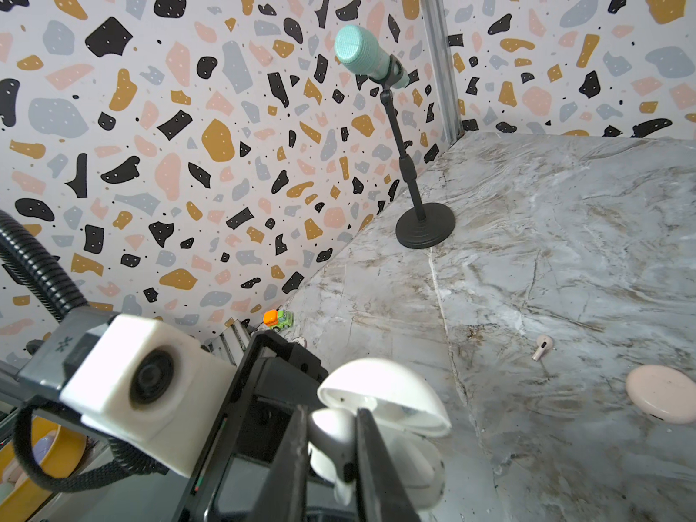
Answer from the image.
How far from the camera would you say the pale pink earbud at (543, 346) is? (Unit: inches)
~14.2 inches
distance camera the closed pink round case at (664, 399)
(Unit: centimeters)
~28.6 centimeters
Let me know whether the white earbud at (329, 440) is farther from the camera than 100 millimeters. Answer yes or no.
No
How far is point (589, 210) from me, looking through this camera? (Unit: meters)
~0.475 meters
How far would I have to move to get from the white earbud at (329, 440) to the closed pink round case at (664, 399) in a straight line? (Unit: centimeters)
~36.8 centimeters
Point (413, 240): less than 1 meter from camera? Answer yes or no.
Yes
